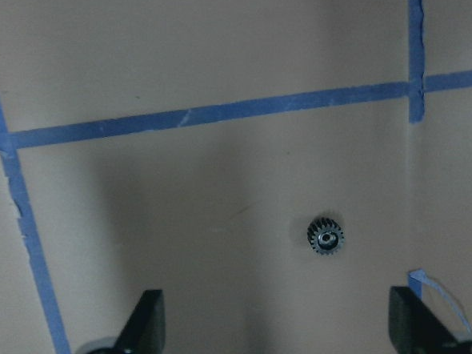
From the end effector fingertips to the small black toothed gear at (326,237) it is 88 millimetres.
